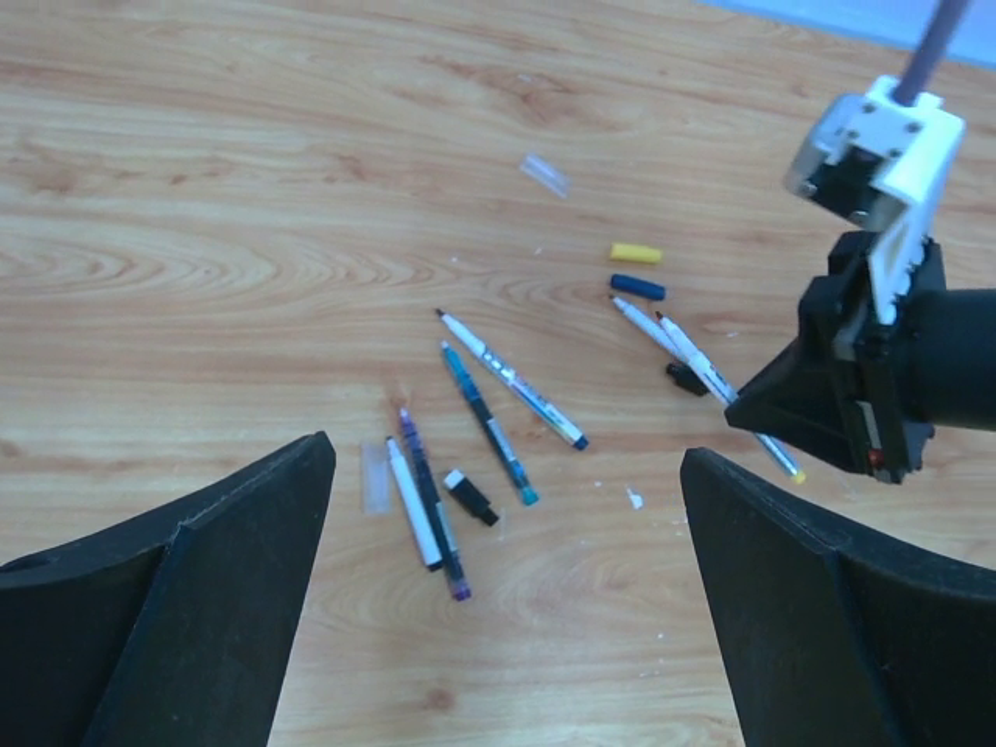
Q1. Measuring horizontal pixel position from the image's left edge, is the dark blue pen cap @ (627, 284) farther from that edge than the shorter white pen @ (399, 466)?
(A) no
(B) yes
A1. B

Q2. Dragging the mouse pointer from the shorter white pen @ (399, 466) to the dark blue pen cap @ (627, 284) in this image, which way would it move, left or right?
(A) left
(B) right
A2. B

